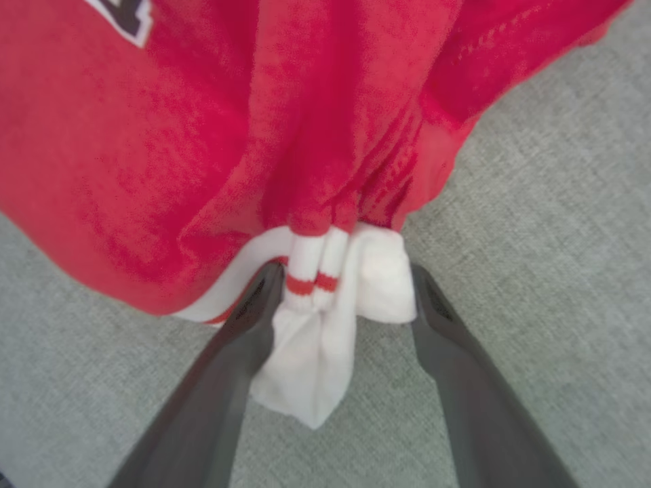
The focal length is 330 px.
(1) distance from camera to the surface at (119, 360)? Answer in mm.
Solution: Approx. 112 millimeters.
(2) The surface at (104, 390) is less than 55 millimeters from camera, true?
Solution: No.
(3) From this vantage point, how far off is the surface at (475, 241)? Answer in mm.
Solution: Approx. 96 millimeters.
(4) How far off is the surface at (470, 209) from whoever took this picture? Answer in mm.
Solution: Approx. 96 millimeters.
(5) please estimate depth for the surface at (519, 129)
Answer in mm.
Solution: Approx. 92 millimeters.
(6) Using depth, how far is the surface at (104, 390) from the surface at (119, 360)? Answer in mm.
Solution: Approx. 12 millimeters.
